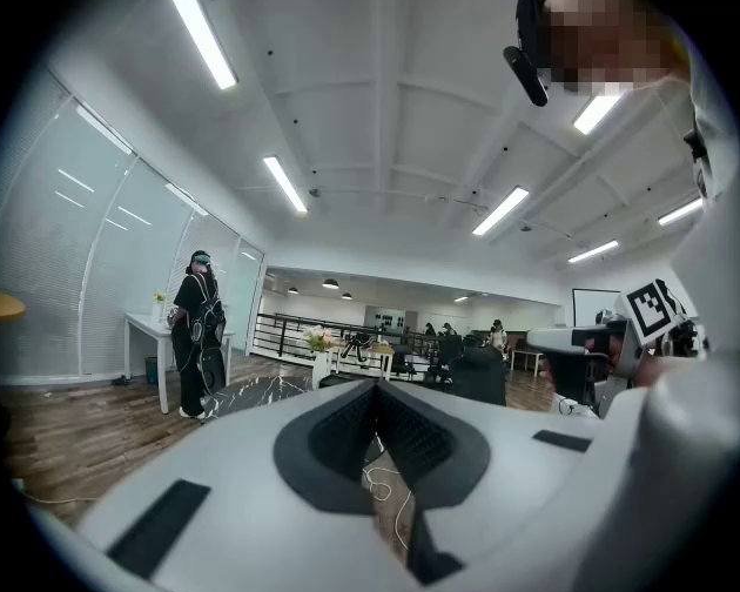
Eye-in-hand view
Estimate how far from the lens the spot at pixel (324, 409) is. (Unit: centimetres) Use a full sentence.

Measured from the camera, the spot at pixel (324, 409) is 7.0 cm away.

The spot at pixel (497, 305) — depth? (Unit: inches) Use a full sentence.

From the lens, the spot at pixel (497, 305) is about 174.9 in away.

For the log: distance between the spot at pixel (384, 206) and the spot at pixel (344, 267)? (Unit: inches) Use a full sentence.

In the real scene, the spot at pixel (384, 206) and the spot at pixel (344, 267) are separated by 62.5 in, point to point.

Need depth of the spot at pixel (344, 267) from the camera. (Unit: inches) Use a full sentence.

The spot at pixel (344, 267) appears at a camera distance of 150.6 in.

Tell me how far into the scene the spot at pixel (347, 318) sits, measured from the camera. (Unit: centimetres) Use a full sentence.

In camera coordinates, the spot at pixel (347, 318) has a depth of 459.8 cm.

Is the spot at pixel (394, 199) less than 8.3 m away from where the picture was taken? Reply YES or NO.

YES

